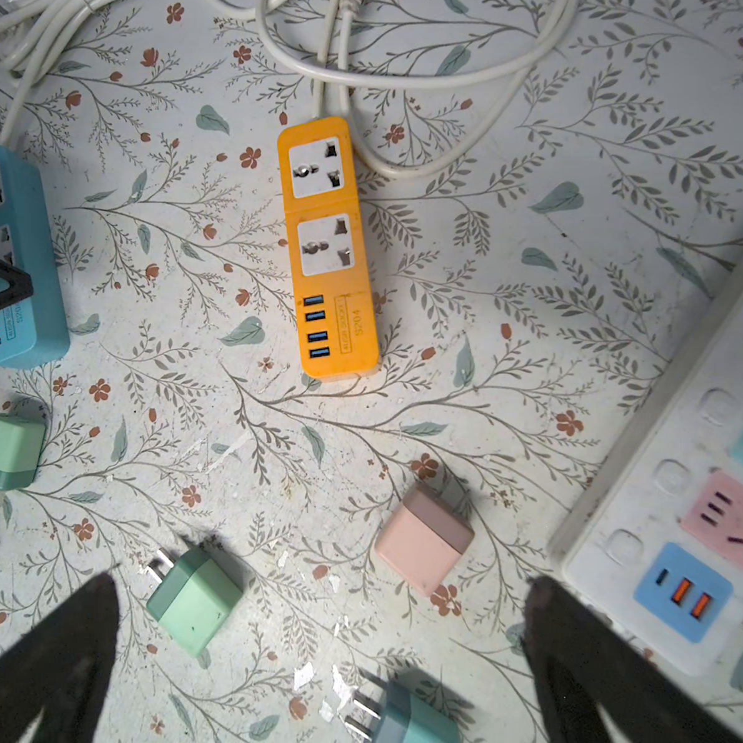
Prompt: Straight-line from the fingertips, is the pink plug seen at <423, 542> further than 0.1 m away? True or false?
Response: True

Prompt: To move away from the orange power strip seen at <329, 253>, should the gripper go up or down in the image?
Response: Down

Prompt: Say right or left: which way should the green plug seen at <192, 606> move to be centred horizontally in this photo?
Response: Right

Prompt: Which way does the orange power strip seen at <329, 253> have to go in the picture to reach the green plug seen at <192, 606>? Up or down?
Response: Down

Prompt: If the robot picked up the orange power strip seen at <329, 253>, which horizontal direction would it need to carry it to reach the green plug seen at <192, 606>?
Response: Left

